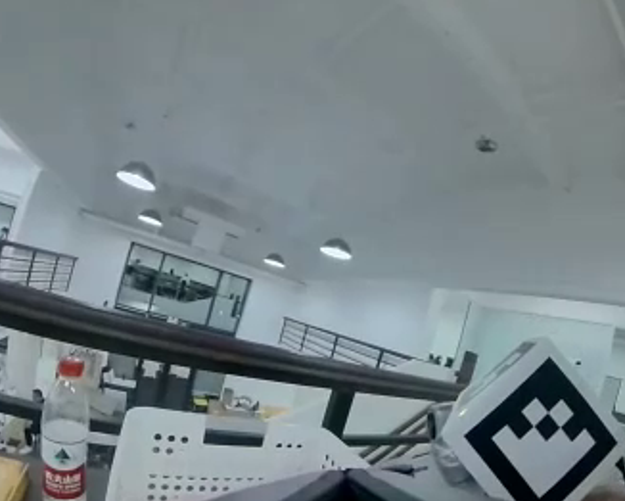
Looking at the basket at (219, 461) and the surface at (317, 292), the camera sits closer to the basket at (219, 461).
